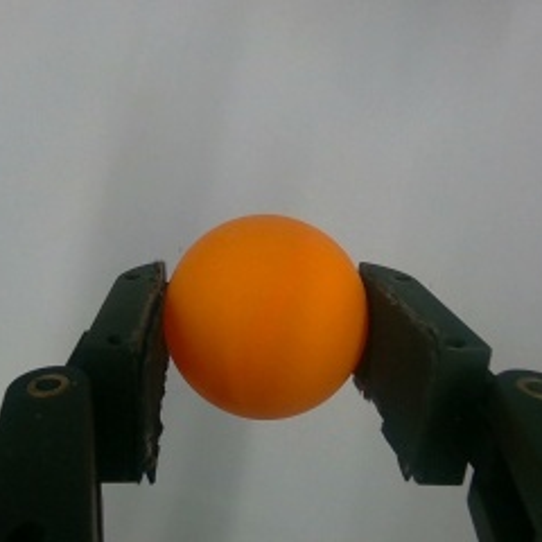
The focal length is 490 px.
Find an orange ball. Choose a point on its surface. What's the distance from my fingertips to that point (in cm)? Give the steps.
Where the fingertips would meet: at (260, 303), depth ≈ 11.4 cm
Orange ball: at (267, 315), depth ≈ 7.5 cm
Forward = object depth - fingertip depth = 7.5 - 11.4 = -3.9 cm
Right of the fingertips ≈ -0.2 cm
Down from the fingertips ≈ -0.1 cm
Total distance = sqrt(forward^2 + right^2 + down^2) = sqrt((-3.9)^2 + (-0.2)^2 + (-0.1)^2) = 3.9 cm
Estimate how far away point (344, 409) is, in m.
0.230
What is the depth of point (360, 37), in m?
0.262
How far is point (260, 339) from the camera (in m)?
0.075
